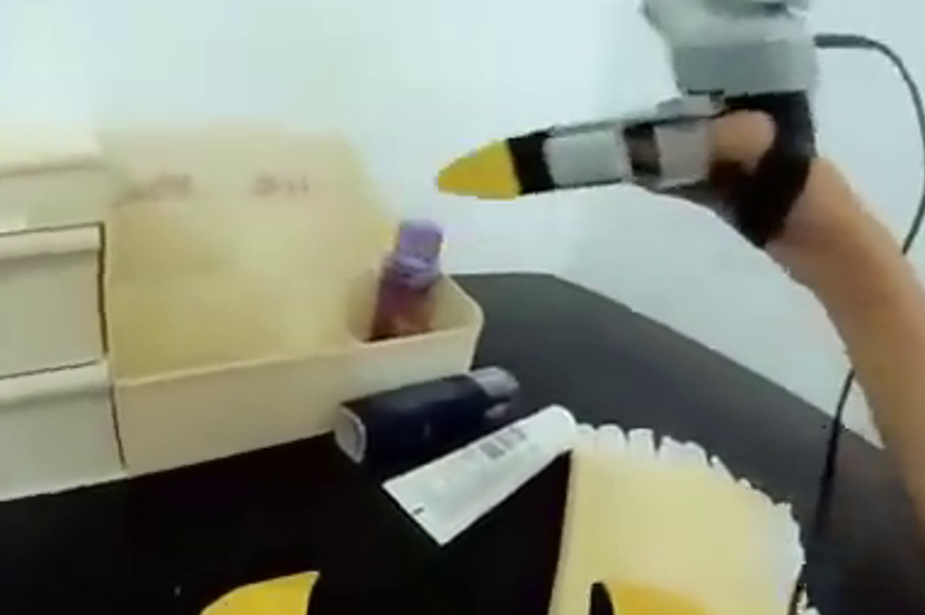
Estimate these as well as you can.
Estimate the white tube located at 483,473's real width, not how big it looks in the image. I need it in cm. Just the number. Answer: 3.4
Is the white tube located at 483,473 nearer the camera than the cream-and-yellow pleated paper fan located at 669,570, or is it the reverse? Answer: cream-and-yellow pleated paper fan
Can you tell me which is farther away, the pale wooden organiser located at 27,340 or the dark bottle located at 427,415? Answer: dark bottle
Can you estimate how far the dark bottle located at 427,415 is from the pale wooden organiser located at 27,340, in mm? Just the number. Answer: 198
